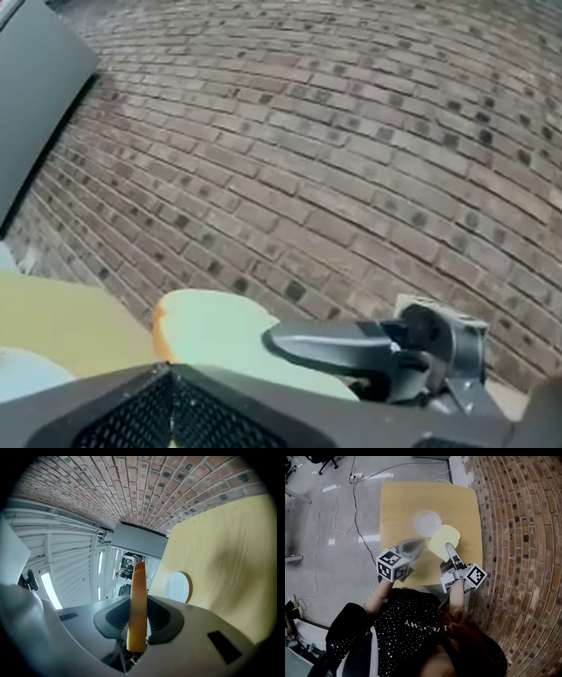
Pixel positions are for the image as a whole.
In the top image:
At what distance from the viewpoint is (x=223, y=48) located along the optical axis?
0.982m

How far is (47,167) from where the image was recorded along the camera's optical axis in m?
1.024

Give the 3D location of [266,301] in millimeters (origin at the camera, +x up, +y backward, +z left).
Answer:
(-196, -686, 30)

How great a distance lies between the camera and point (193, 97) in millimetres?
932

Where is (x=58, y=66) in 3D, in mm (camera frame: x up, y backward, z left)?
(797, -886, 989)

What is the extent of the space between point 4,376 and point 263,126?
85.5cm

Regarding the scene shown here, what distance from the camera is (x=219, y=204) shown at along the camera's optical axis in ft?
2.568

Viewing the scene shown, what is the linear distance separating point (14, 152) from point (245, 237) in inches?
47.82

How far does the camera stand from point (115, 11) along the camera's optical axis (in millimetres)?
1375

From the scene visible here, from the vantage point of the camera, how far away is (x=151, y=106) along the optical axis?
0.969 meters

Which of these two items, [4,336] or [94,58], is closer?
[4,336]

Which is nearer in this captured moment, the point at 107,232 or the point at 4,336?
the point at 4,336

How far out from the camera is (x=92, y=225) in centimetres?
85.5

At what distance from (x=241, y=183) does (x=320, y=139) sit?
258 mm

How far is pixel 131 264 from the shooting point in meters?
0.776

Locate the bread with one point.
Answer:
[216, 324]

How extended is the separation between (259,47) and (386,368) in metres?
1.085

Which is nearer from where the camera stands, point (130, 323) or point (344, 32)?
point (130, 323)
